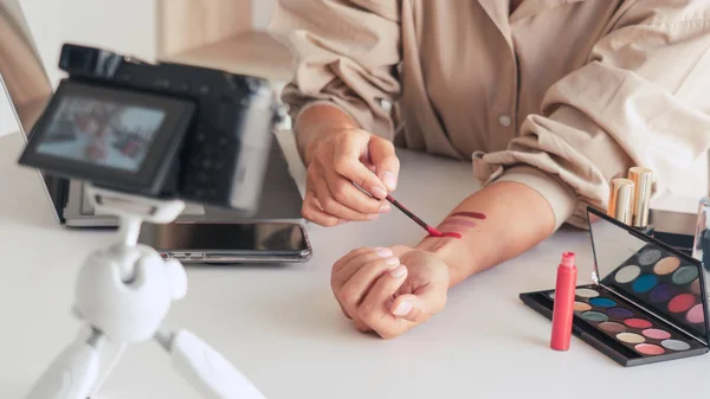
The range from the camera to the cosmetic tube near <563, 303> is 1.110m.
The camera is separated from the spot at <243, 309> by 1.168m.
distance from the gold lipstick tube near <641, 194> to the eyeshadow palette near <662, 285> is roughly 0.117m
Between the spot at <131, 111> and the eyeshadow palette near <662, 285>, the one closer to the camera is the spot at <131, 111>.
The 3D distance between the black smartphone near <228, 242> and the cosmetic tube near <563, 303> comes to 0.318m.
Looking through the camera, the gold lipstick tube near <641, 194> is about 1.243m away.
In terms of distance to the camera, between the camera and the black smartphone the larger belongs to the black smartphone.
